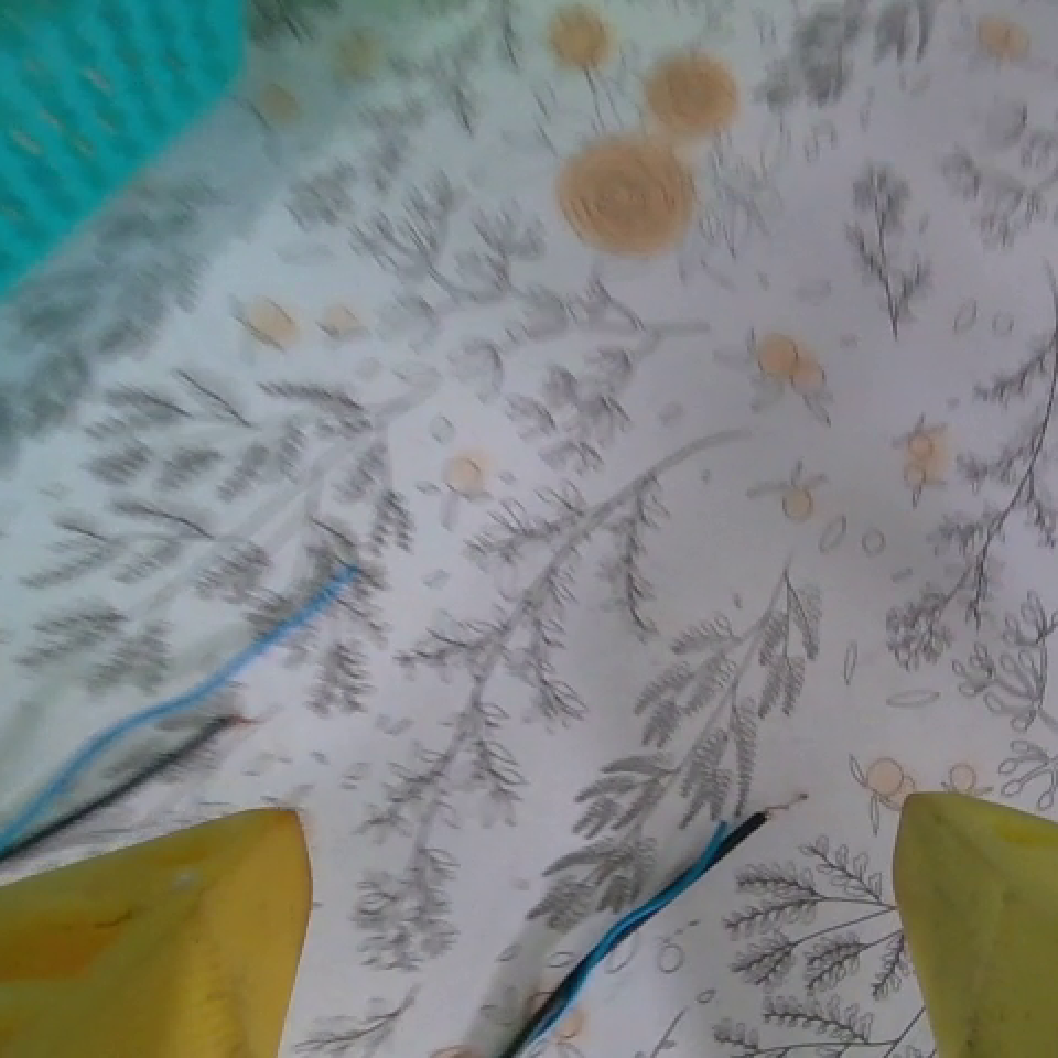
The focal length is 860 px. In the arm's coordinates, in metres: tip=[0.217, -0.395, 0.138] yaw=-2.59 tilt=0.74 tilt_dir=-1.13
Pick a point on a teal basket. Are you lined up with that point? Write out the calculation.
Teal basket: pixel (16, 109)
Going straight down, the gripper lands at: (551, 809)
Offset right in the image ≈ -0.110 m
Offset up in the image ≈ 0.136 m
Image right, in the arm's axes = (cos(yaw), sin(yaw)) = (cos(-2.59), sin(-2.59)) = (-0.852, -0.524)
Image up, in the arm's axes = (-sin(yaw), cos(yaw)) = (0.524, -0.852)
Move = offset right × image right + offset up × image up = -0.110 × (-0.852, -0.524) + 0.136 × (0.524, -0.852) = (0.165, -0.058) m
Target = tip + move = (0.217, -0.395) + (0.165, -0.058) = (0.382, -0.453) m
Distance to move = √(0.165² + (-0.058)²) = 0.175 m
Lined up (within 0.02 m)? 0.175 ≥ 0.02, so no
